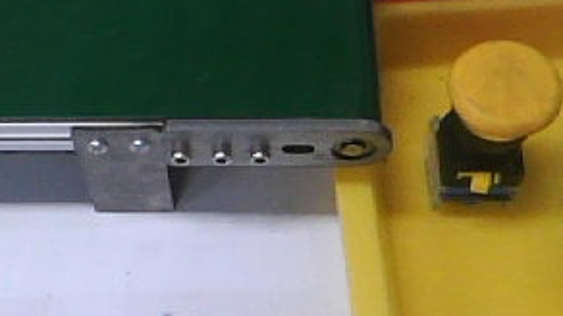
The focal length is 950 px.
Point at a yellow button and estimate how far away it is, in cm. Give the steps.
Location: (508, 91)
Edges: (450, 90), (562, 90)
Span in the image = 562 - 450 = 112 px
Real span ≈ 3.6 cm
Distance = focal length × real span / span in the image = 950 × 3.6 / 112 = 30.5 cm
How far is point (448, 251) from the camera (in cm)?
38.1
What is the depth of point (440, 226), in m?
0.386
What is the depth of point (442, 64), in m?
0.422
